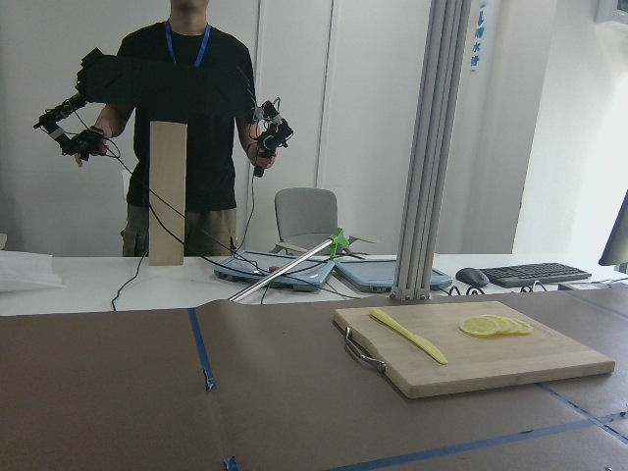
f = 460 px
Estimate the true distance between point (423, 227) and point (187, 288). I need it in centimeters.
60.3
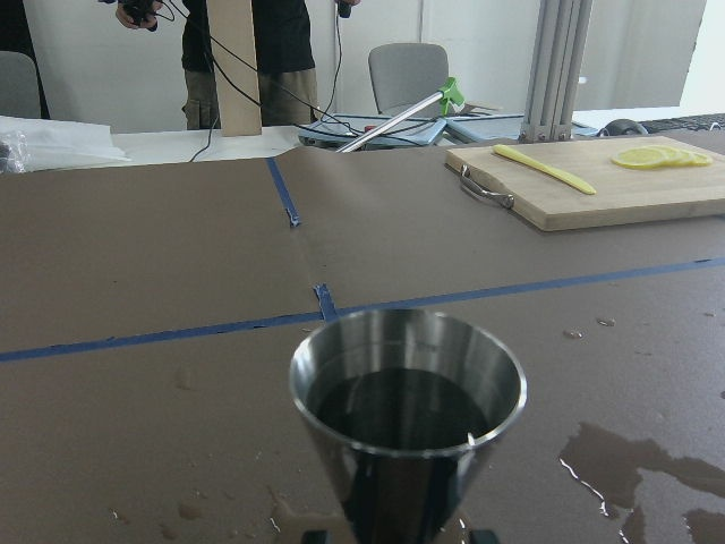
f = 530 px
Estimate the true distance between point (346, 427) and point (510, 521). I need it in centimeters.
9.4
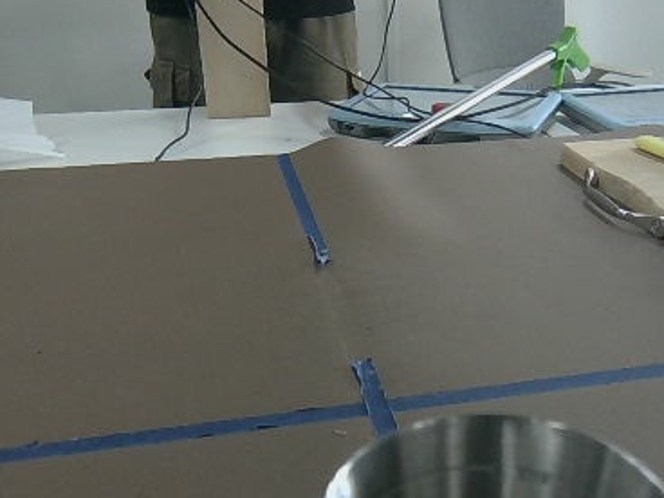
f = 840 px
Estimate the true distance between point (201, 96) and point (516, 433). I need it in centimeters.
127.7
